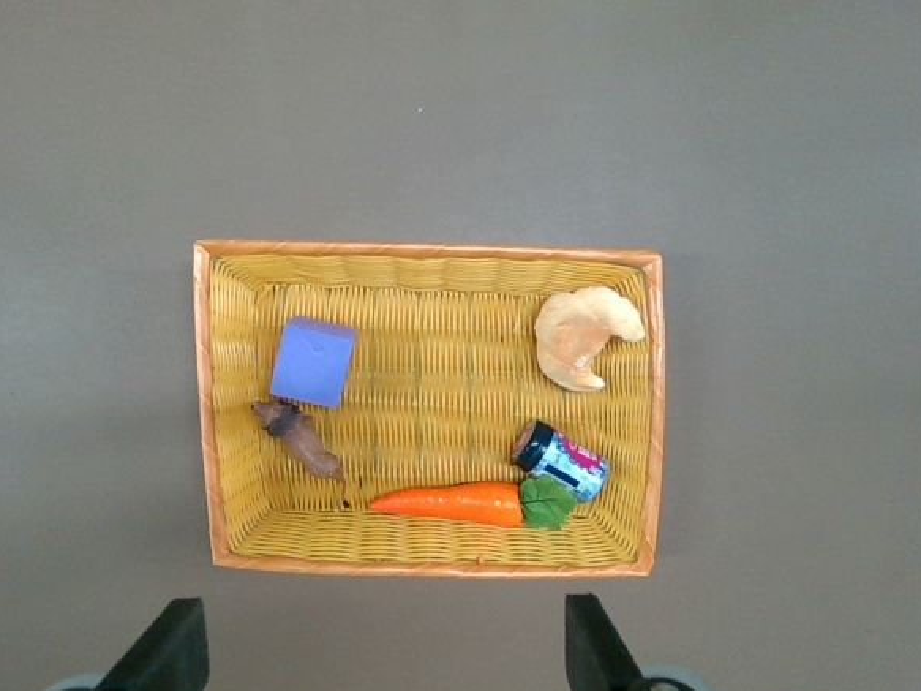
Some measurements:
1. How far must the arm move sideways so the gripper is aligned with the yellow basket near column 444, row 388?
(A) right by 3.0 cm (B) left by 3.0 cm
(A)
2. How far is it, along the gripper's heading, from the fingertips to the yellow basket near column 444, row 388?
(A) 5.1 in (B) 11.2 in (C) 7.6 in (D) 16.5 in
(D)
